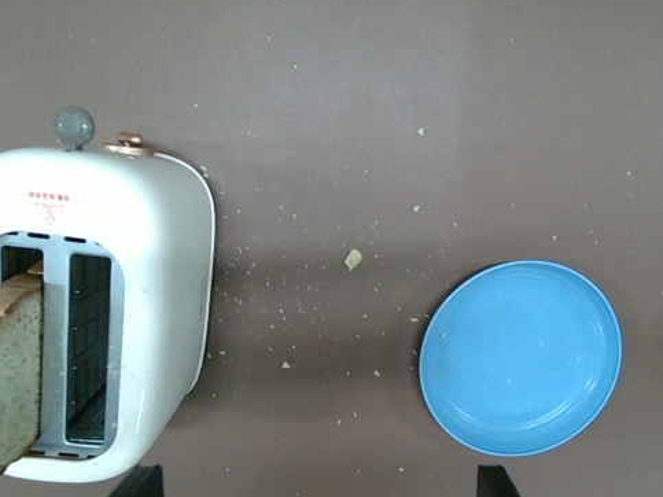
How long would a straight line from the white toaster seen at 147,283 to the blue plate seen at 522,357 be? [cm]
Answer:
Looks like 36.5 cm.
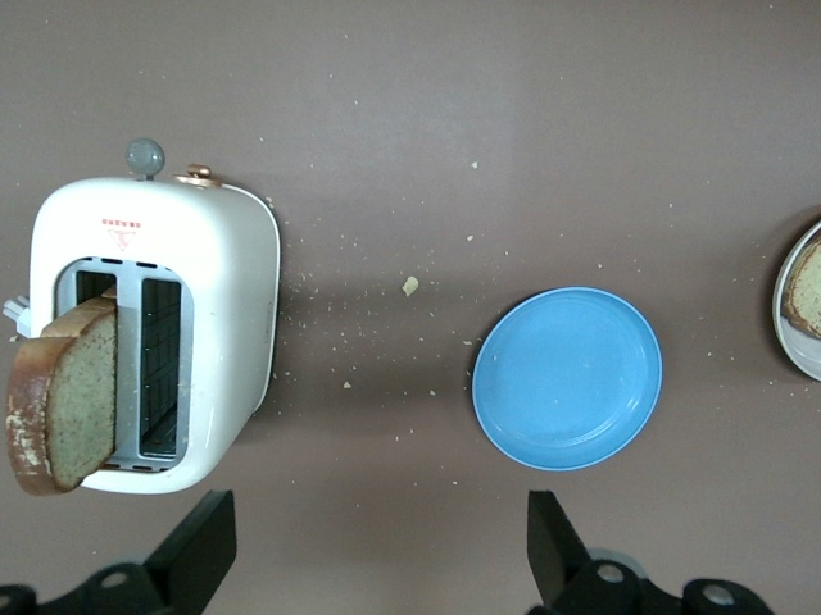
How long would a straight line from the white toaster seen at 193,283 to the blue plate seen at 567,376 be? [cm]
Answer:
Looks like 38.0 cm.
